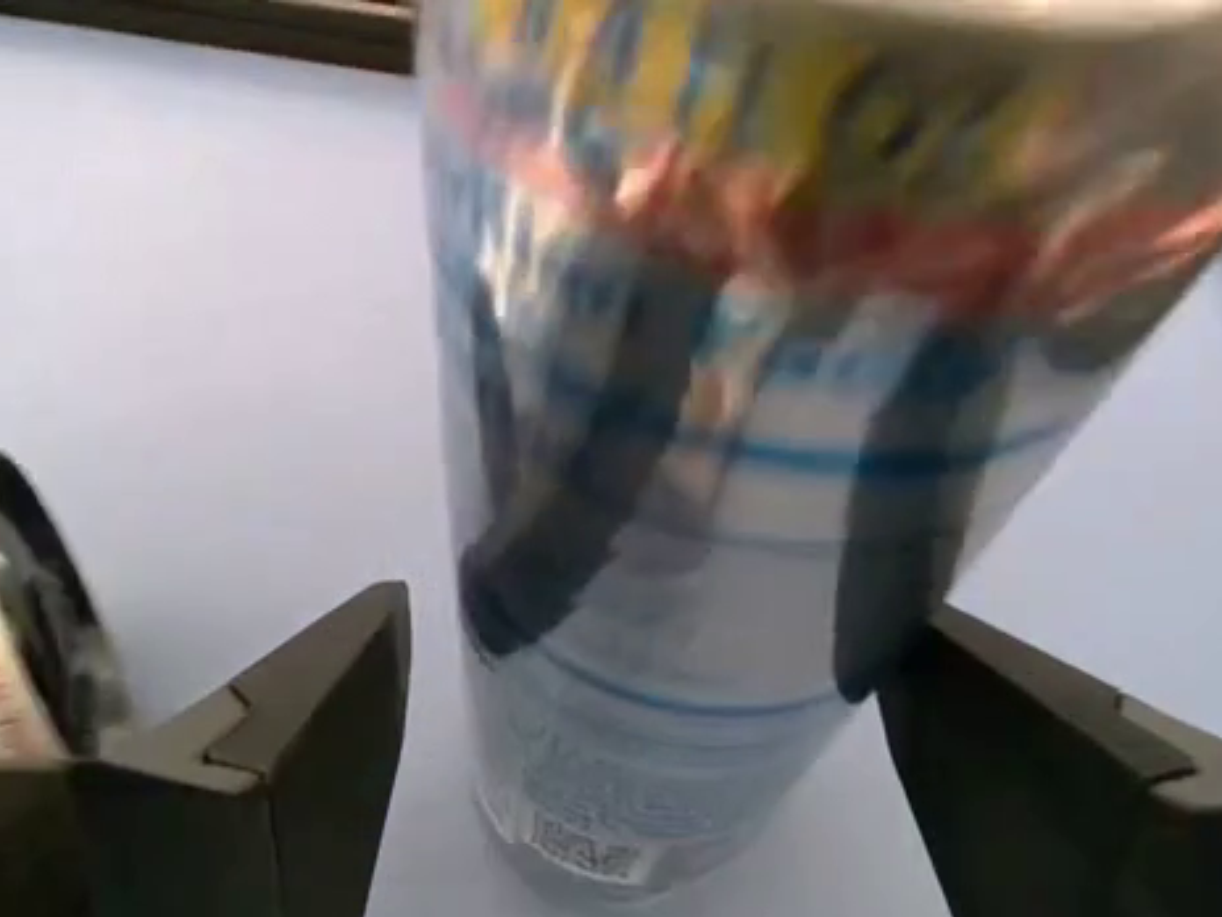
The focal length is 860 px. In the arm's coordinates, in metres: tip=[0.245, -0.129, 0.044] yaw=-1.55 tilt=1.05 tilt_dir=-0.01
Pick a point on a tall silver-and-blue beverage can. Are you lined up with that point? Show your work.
Tall silver-and-blue beverage can: at (688, 504)
Spot straight below the gripper: (616, 757)
Gap right in the picture ≈ -0.004 m
Gap up in the picture ≈ -0.015 m (as if seen from straight overhead; perspective puts the point's pixel above the landing spot)
Picture right, in the arm's axes = (cos(yaw), sin(yaw)) = (cos(-1.55), sin(-1.55)) = (0.021, -1.000)
Picture up, in the arm's axes = (-sin(yaw), cos(yaw)) = (1.000, 0.021)
Move = gap right × picture right + gap up × picture up = -0.004 × (0.021, -1.000) + (-0.015) × (1.000, 0.021) = (-0.015, 0.004) m
New position = tip + move = (0.245, -0.129) + (-0.015, 0.004) = (0.230, -0.125) m
Length of the move = √((-0.015)² + 0.004²) = 0.016 m
Lined up (within 0.02 m)? 0.016 < 0.02, so yes
